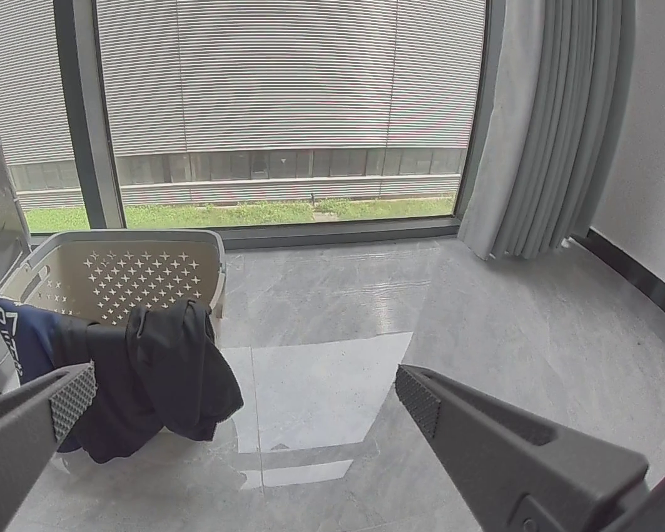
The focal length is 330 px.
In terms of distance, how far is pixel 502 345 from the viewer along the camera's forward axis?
0.949m

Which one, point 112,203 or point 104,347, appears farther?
point 112,203

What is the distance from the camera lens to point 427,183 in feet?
4.600

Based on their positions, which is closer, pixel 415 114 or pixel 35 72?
pixel 35 72

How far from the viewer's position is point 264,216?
4.133 ft

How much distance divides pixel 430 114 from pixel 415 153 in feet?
0.544

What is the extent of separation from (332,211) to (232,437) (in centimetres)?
93.6

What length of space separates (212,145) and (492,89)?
43.64 inches

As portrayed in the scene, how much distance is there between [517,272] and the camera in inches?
50.27

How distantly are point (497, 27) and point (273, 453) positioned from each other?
4.968 feet

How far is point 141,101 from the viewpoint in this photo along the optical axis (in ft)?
2.812

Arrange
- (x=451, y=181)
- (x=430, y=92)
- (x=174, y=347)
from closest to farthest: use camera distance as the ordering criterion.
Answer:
(x=174, y=347)
(x=430, y=92)
(x=451, y=181)

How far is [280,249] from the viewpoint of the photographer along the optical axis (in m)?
1.238

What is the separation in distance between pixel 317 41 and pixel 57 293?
106.7 centimetres

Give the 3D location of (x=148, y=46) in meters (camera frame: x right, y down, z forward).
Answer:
(-0.554, -0.697, 0.764)

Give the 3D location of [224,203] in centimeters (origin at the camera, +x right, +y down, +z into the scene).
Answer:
(-40.3, -23.5, 117.3)

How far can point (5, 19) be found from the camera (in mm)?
495

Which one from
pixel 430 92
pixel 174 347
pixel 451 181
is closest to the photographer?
pixel 174 347

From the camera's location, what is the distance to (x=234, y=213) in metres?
1.212

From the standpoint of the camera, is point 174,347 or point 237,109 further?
point 237,109

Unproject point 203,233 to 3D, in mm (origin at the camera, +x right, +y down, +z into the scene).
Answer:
(-249, -59, 598)

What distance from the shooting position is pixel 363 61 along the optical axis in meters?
1.022

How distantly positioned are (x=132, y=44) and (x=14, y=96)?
1.602 ft
